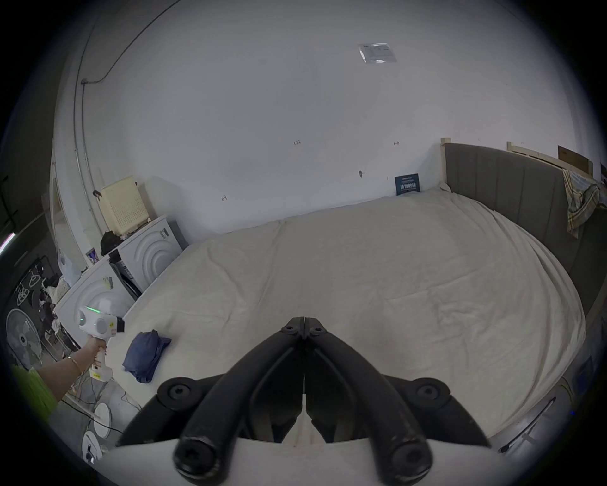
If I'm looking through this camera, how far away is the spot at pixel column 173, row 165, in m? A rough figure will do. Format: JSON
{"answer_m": 1.14}
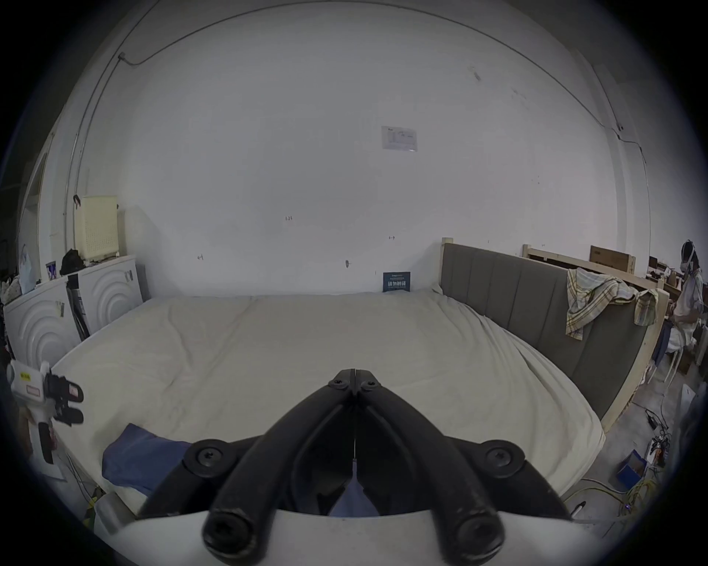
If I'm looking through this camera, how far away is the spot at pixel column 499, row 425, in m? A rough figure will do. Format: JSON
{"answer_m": 0.31}
